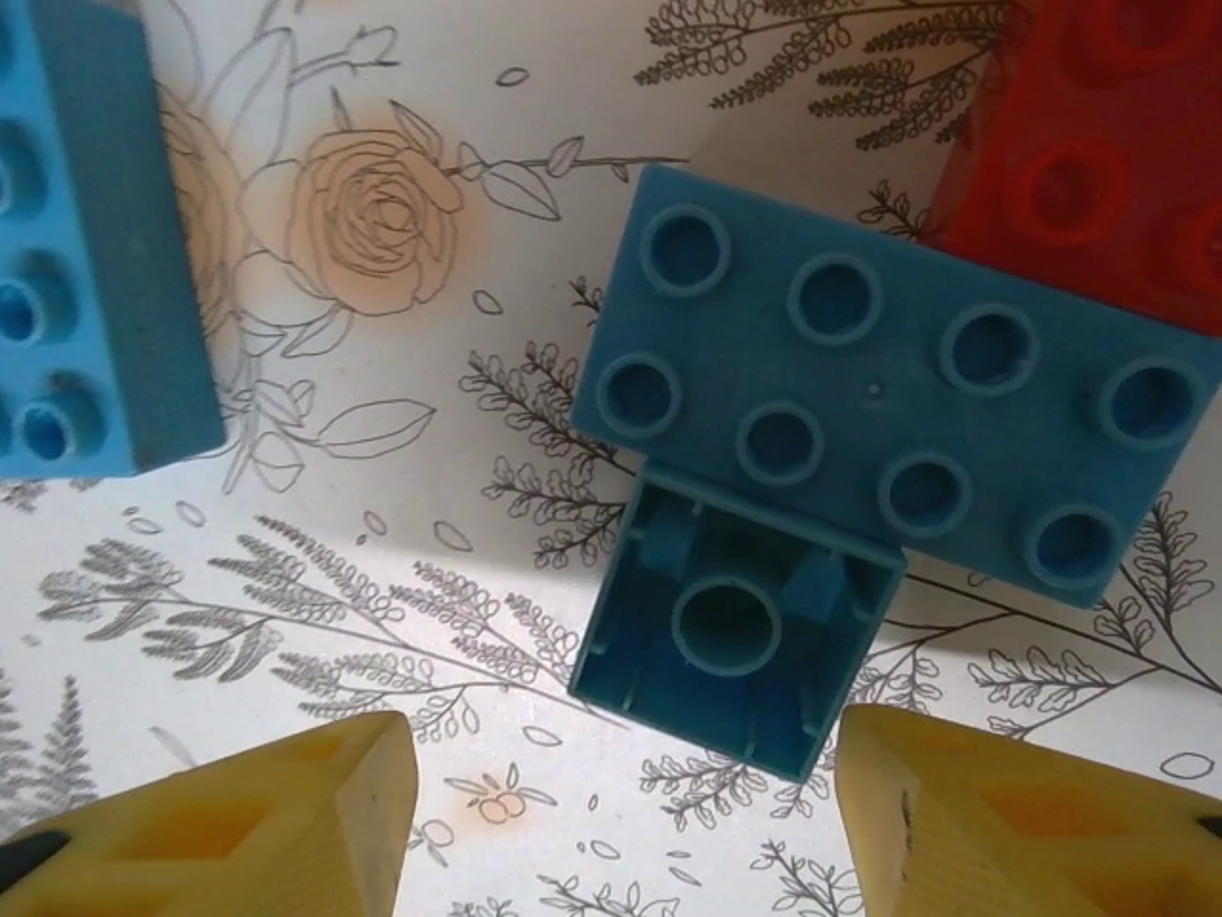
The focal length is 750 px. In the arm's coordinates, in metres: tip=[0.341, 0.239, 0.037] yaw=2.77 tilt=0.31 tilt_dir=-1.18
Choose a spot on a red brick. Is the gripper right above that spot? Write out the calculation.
Red brick: at (1108, 155)
Going straight down, the gripper lands at: (626, 740)
Error right in the image ≈ 0.048 m
Error up in the image ≈ 0.067 m
Image right, in the arm's axes = (cos(yaw), sin(yaw)) = (cos(2.77), sin(2.77)) = (-0.932, 0.363)
Image up, in the arm's axes = (-sin(yaw), cos(yaw)) = (-0.363, -0.932)
Move = error right × image right + error up × image up = 0.048 × (-0.932, 0.363) + 0.067 × (-0.363, -0.932) = (-0.069, -0.045) m
New position = tip + move = (0.341, 0.239) + (-0.069, -0.045) = (0.272, 0.194) m
Length of the move = √((-0.069)² + (-0.045)²) = 0.082 m
Lined up (within 0.02 m)? 0.082 ≥ 0.02, so no
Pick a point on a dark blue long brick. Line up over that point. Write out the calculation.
Dark blue long brick: at (898, 430)
Going straight down, the gripper lands at: (626, 740)
Error right in the image ≈ 0.031 m
Error up in the image ≈ 0.040 m
Image right, in the arm's axes = (cos(yaw), sin(yaw)) = (cos(2.77), sin(2.77)) = (-0.932, 0.363)
Image up, in the arm's axes = (-sin(yaw), cos(yaw)) = (-0.363, -0.932)
Move = error right × image right + error up × image up = 0.031 × (-0.932, 0.363) + 0.040 × (-0.363, -0.932) = (-0.043, -0.026) m
New position = tip + move = (0.341, 0.239) + (-0.043, -0.026) = (0.298, 0.213) m
Length of the move = √((-0.043)² + (-0.026)²) = 0.050 m
Lined up before the move (within 0.02 m)? 0.050 ≥ 0.02, so no
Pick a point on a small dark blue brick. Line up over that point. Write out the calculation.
Small dark blue brick: at (736, 633)
Going straight down, the gripper lands at: (626, 740)
Error right in the image ≈ 0.013 m
Error up in the image ≈ 0.014 m
Image right, in the arm's axes = (cos(yaw), sin(yaw)) = (cos(2.77), sin(2.77)) = (-0.932, 0.363)
Image up, in the arm's axes = (-sin(yaw), cos(yaw)) = (-0.363, -0.932)
Move = error right × image right + error up × image up = 0.013 × (-0.932, 0.363) + 0.014 × (-0.363, -0.932) = (-0.017, -0.008) m
New position = tip + move = (0.341, 0.239) + (-0.017, -0.008) = (0.324, 0.231) m
Length of the move = √((-0.017)² + (-0.008)²) = 0.019 m
Lined up before the move (within 0.02 m)? 0.019 < 0.02, so yes
